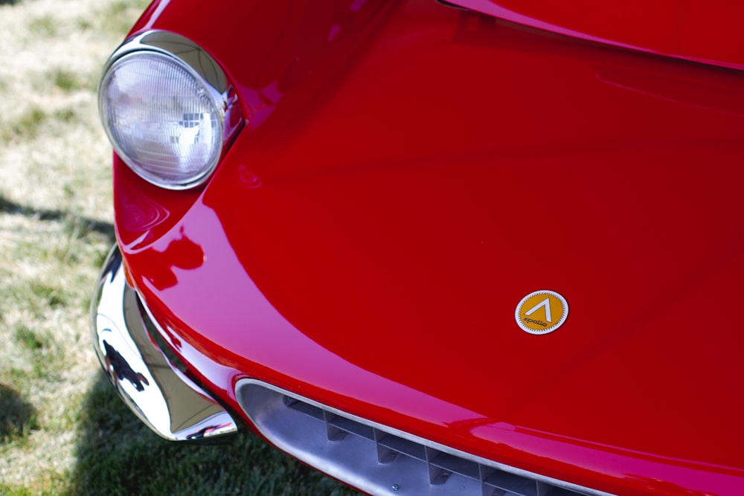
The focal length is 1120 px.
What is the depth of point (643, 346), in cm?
112.5
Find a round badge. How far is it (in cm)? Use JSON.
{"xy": [542, 312], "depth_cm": 116.6}
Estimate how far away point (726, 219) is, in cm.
118.7
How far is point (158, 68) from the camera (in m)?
1.346
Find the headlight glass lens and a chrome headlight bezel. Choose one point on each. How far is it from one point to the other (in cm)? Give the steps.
Headlight glass lens: pixel (161, 118), depth ≈ 136.0 cm
Chrome headlight bezel: pixel (199, 76), depth ≈ 133.2 cm
Difference across the image ≈ 6.9 cm
Depth difference = 136.0 - 133.2 = 2.8 cm
Straight-line distance = sqrt(difference across the image^2 + depth difference^2) = sqrt(6.9^2 + 2.8^2) = 7.4 cm
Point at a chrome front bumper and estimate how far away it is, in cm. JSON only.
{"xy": [148, 366], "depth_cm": 135.9}
